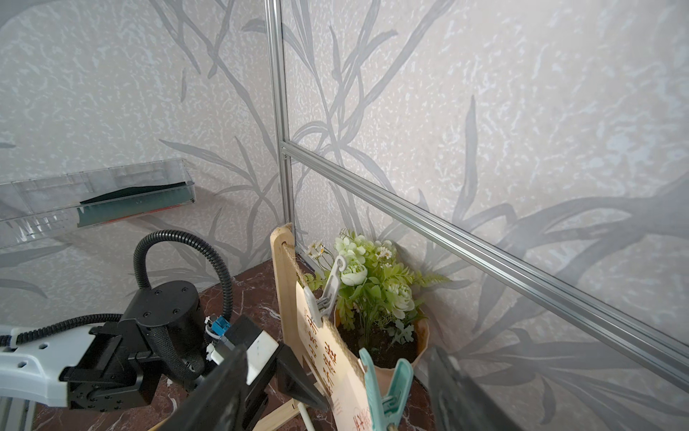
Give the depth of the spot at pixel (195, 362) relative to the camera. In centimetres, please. 26.6 centimetres.
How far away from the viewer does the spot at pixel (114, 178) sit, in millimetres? 580 millimetres.
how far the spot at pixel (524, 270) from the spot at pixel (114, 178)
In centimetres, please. 85.5 centimetres.
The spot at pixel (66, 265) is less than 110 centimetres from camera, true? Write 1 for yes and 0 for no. 1
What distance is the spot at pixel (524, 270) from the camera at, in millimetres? 357 millimetres.
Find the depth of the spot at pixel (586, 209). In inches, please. 11.9 inches.
